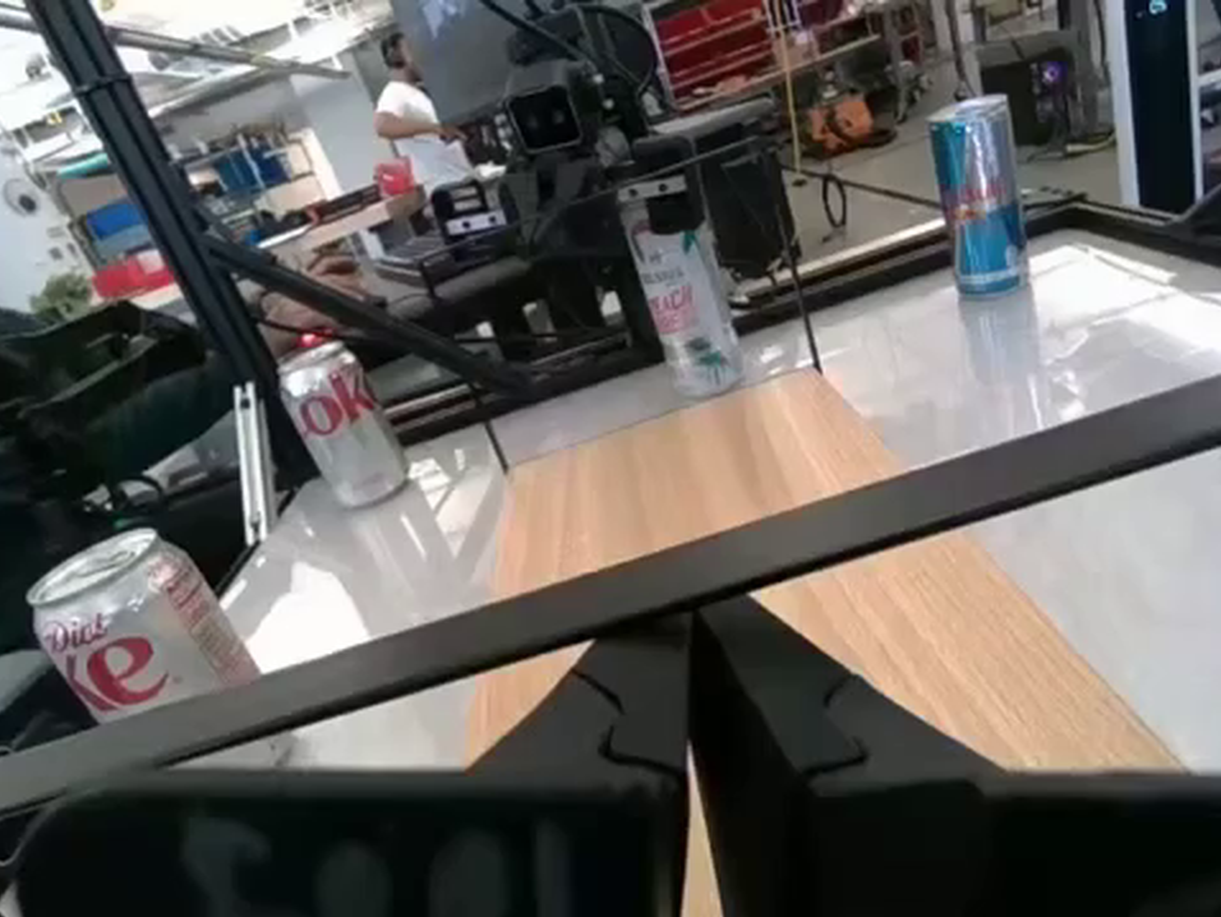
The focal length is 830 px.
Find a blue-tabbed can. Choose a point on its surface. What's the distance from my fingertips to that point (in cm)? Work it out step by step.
Where the fingertips would meet: at (695, 603), depth ≈ 10.9 cm
Blue-tabbed can: at (969, 126), depth ≈ 58.2 cm
Ahead = object depth - fingertip depth = 58.2 - 10.9 = 47.3 cm
Right of the fingertips ≈ 24.1 cm
Down from the fingertips ≈ -25.8 cm
Straight-line distance = sqrt(ahead^2 + right^2 + down^2) = sqrt(47.3^2 + 24.1^2 + (-25.8)^2) = 59.0 cm
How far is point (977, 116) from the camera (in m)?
0.579
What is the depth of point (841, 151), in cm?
380.7
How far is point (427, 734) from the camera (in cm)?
37.5
